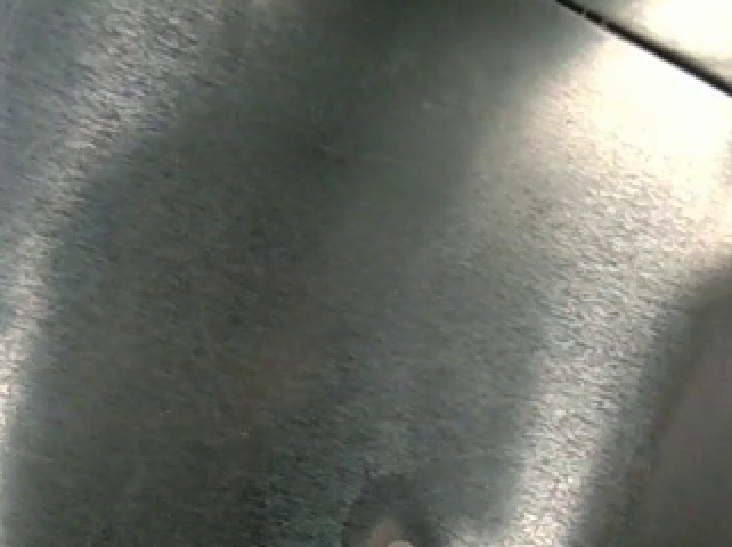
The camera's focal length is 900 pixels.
Q1. Distance of the spot at pixel (297, 87) from the lens in millimetres? No need to be exact. Don't use digits.
A1. ninety-three millimetres

Q2. In three-dimensional space, how far apart are the spot at pixel (318, 402) and the spot at pixel (418, 74) in millimetres? No need to be exact. Don't use digits.
A2. thirty-six millimetres

Q3. Quick sanity check: the spot at pixel (687, 160) more than 210 millimetres out from the camera?
A3. no

Q4. depth from camera for the spot at pixel (318, 402)
Answer in millimetres. No need to be exact. Don't use digits.
A4. ninety-five millimetres

Q5. Not the pixel distance, the real one: how far is the spot at pixel (297, 87) from the spot at pixel (192, 112) in millimetres? No need to be exact. Don't use digits.
A5. eleven millimetres

Q6. In this picture, how far from the camera is the spot at pixel (142, 513) in millimetres? No need to be exact. Don't use digits.
A6. ninety-two millimetres

Q7. what's the real distance the spot at pixel (272, 256) to the spot at pixel (687, 160)
Answer in millimetres. No need to be exact. Don't use digits.
A7. forty-seven millimetres

Q8. What's the distance to the spot at pixel (192, 112) from the camera position in millimetres? No need to be exact. Don't use digits.
A8. ninety-two millimetres

